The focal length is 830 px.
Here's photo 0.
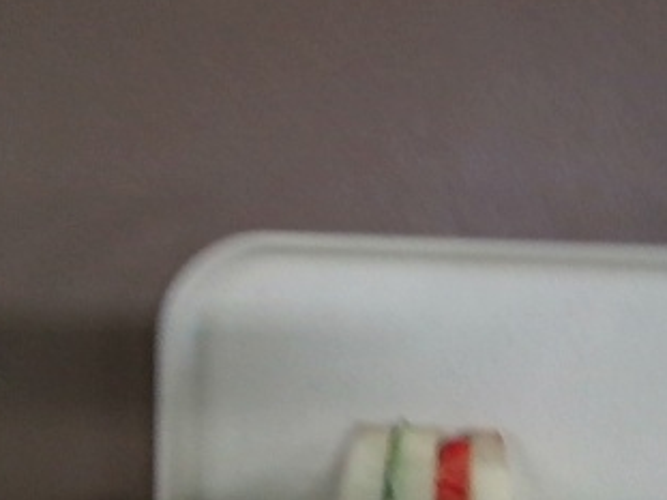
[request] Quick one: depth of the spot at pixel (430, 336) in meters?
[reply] about 0.27 m
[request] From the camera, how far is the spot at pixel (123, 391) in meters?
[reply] about 0.27 m
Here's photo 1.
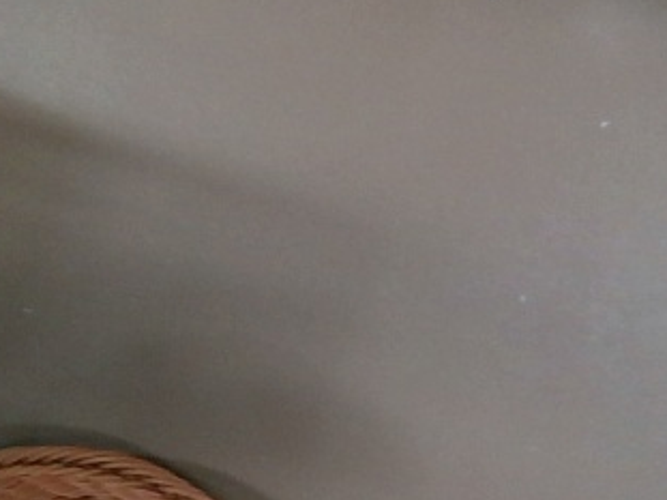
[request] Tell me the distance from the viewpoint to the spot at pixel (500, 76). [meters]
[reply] about 0.50 m
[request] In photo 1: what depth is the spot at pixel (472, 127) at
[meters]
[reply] about 0.49 m
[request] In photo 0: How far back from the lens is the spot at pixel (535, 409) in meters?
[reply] about 0.27 m
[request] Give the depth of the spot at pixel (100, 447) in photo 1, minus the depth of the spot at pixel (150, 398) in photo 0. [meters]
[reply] 0.24 m
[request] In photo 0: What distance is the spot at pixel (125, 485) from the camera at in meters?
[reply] about 0.27 m
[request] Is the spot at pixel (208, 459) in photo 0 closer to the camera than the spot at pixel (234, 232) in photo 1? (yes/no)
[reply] yes
